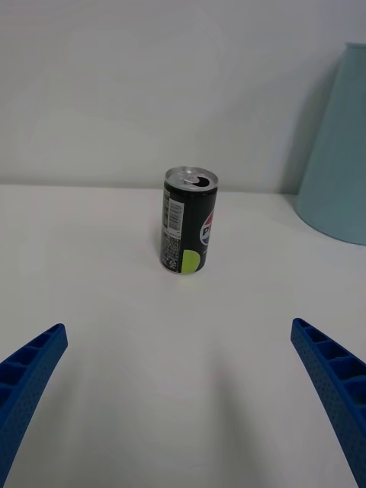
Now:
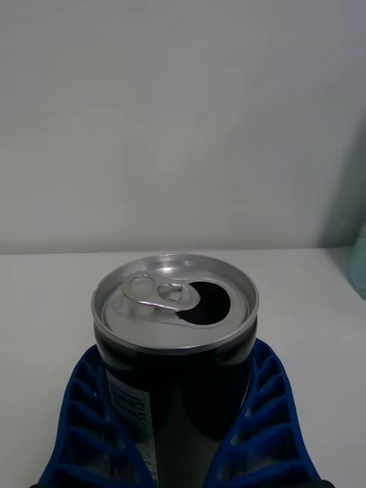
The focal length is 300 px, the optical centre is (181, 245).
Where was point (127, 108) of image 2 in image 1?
[155, 83]
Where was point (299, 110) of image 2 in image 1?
[266, 90]
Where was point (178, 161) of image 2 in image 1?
[186, 121]
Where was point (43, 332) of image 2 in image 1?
[97, 223]
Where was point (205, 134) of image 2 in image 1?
[205, 103]
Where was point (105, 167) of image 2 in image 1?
[137, 123]
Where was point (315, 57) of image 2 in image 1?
[276, 56]
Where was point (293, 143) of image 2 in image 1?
[263, 113]
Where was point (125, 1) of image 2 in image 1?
[160, 16]
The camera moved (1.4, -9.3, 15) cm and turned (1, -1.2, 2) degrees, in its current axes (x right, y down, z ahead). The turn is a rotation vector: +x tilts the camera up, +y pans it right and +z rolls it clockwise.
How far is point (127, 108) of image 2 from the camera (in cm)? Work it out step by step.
Match in image 1: (155, 83)
Lens distortion: small
Corrected for the turn = (155, 83) rotated by (-1, 1.2, -2) degrees = (156, 91)
Parallax in x = 156 − 127 = 29 px
Pixels from centre = 156 − 181 = -25 px
Depth = (focal length × move right − pixels from centre × move ahead) / parallax = (300 × 1.4 − (-25) × 15) / 29 = (420 − (-375)) / 29 = 795 / 29 = 27.4 cm
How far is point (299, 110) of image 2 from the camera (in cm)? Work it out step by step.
Match in image 1: (266, 90)
Lens distortion: small
Corrected for the turn = (266, 90) rotated by (-1, 1.2, -2) degrees = (267, 93)
Parallax in x = 267 − 299 = -32 px
Pixels from centre = 267 − 181 = 86 px
Depth = (focal length × move right − pixels from centre × move ahead) / parallax = (300 × 1.4 − 86 × 15) / (-32) = (420 − 1290) / (-32) = -870 / (-32) = 27.2 cm
